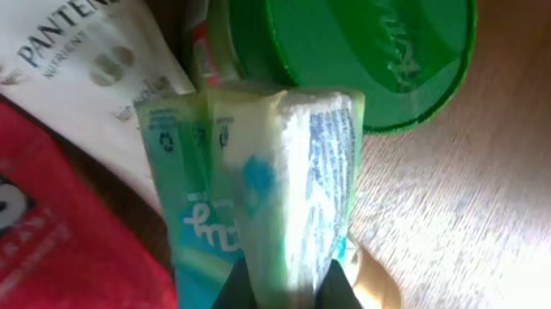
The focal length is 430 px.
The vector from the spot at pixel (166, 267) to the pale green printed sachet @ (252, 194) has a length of 11.6 cm.
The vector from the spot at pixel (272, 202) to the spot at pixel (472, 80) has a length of 20.9 cm.
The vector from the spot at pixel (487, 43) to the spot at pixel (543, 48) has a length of 5.3 cm.
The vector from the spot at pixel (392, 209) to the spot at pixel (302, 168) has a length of 16.4 cm.
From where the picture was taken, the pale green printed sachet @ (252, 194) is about 6.8 cm away.
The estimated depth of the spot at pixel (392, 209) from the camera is 21.9 cm.
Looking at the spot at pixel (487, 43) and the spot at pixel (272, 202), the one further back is the spot at pixel (487, 43).
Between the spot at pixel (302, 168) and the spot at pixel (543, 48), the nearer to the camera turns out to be the spot at pixel (302, 168).
